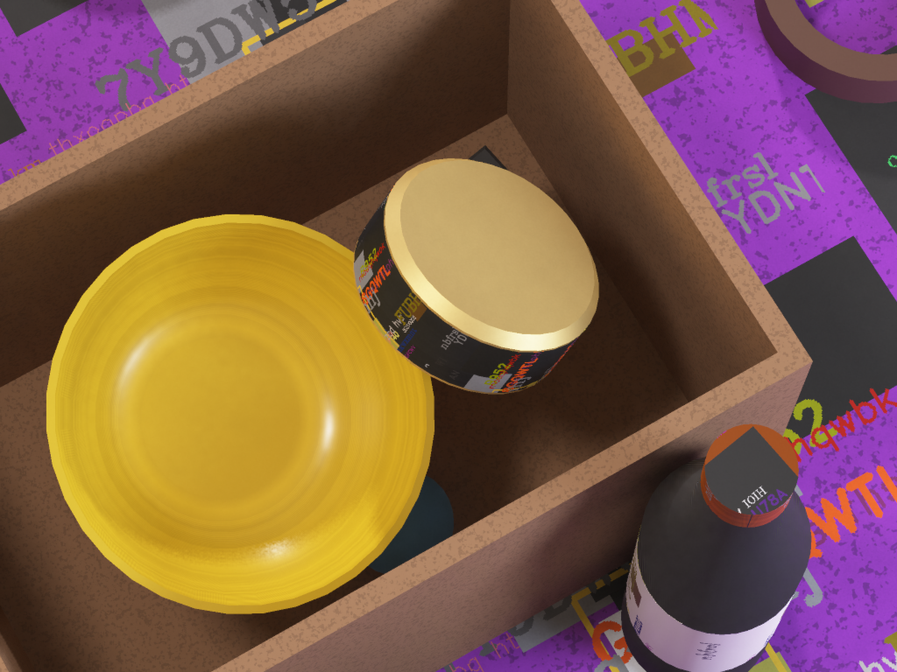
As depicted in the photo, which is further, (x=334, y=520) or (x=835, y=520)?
(x=835, y=520)

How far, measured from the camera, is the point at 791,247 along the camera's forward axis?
3.727 ft

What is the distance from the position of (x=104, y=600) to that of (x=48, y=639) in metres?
0.027

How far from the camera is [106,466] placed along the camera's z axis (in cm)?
97.0

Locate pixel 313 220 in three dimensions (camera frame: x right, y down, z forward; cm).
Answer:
(-5.7, -4.9, 113.9)

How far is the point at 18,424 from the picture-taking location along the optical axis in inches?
43.81

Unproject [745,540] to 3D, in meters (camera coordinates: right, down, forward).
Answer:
(0.098, 0.067, 0.897)

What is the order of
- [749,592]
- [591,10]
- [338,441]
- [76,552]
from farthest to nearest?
[591,10] > [76,552] > [338,441] > [749,592]

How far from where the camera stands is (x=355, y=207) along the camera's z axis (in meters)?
1.140

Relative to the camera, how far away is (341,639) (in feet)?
3.059

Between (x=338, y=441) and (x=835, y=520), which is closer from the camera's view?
(x=338, y=441)

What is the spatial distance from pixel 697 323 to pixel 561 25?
0.127 meters

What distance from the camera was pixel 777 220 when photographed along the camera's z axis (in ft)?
3.739

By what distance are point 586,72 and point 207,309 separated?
16.3 cm

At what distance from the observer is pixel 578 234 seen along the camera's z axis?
985mm

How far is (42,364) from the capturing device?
112.0 centimetres

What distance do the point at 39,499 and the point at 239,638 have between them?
0.329 ft

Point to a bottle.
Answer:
(717, 556)
